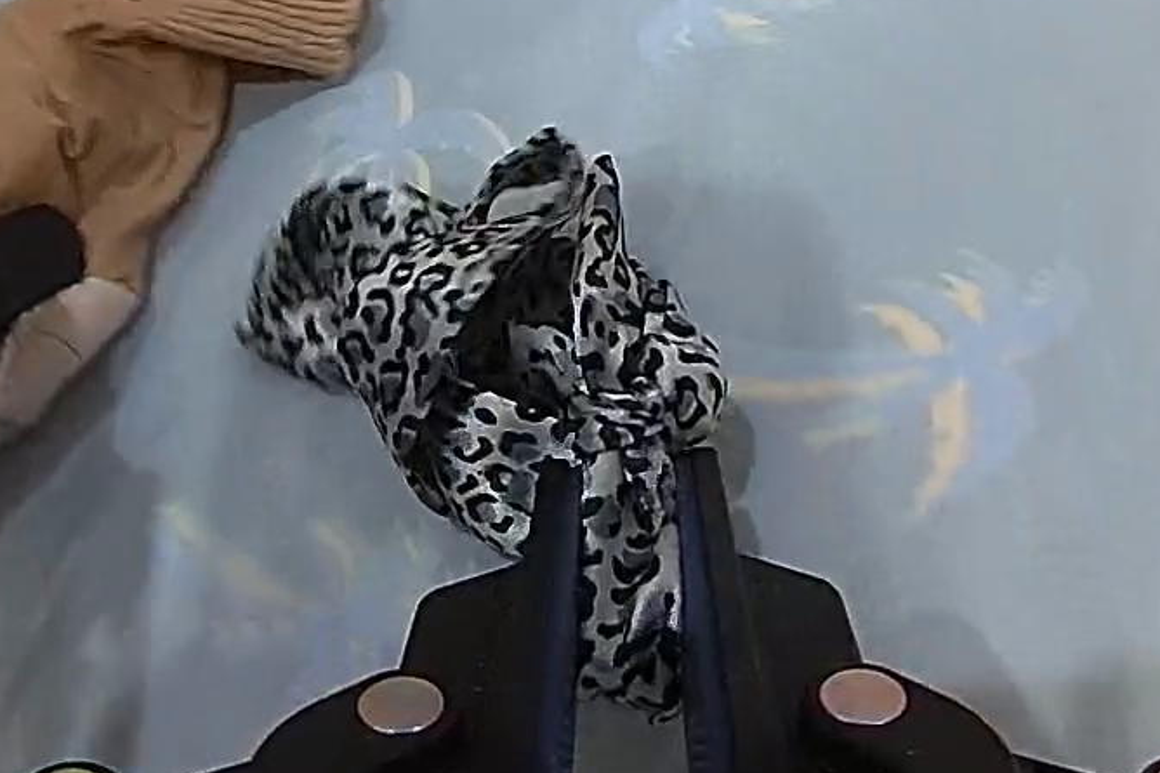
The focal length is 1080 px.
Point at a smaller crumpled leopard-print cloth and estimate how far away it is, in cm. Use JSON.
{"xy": [502, 318], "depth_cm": 13.0}
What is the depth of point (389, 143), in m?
0.189
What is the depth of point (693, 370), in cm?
12.6
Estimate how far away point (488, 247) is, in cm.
13.5
